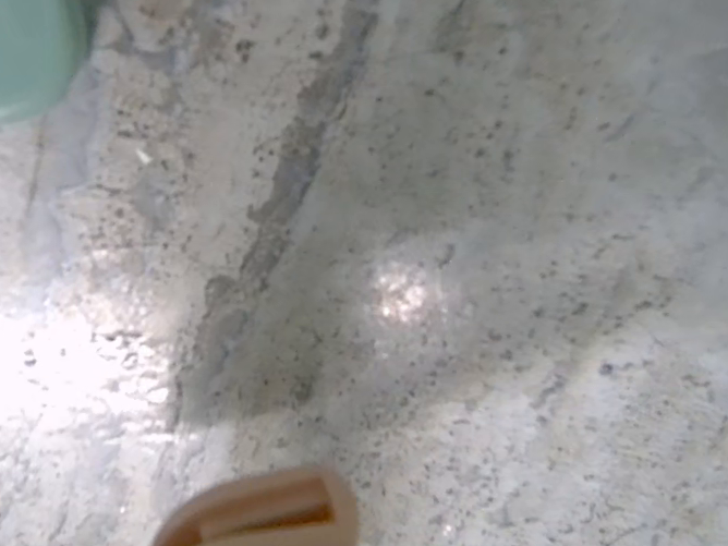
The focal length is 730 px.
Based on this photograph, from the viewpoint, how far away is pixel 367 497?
0.126 m

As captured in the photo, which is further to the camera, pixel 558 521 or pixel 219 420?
pixel 558 521

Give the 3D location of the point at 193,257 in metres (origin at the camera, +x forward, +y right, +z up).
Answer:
(0.099, -0.024, 0.002)

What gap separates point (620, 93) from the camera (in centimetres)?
9.9

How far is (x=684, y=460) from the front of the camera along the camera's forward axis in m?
0.132

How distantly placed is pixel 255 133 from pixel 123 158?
1.7cm

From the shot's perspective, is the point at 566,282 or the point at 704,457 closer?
the point at 566,282

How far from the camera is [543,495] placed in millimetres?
131

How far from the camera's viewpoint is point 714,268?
0.115m

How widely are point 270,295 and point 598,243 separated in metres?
0.045

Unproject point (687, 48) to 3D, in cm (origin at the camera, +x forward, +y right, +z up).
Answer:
(9.8, 3.9, 2.6)

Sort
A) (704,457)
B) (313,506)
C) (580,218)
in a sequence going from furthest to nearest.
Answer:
(704,457)
(580,218)
(313,506)

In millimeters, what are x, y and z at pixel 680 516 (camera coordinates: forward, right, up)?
(138, 50, -37)

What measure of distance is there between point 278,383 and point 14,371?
3.9cm

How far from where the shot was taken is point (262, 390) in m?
0.111

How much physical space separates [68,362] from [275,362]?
3.0cm

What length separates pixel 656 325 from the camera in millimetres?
117

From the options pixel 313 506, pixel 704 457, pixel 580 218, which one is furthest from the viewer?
pixel 704 457

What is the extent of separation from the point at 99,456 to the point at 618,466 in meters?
0.082

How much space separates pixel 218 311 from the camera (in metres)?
0.104

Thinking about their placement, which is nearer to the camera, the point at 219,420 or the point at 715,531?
the point at 219,420

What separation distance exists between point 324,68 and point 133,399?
0.055 m

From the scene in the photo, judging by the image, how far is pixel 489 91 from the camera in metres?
0.096
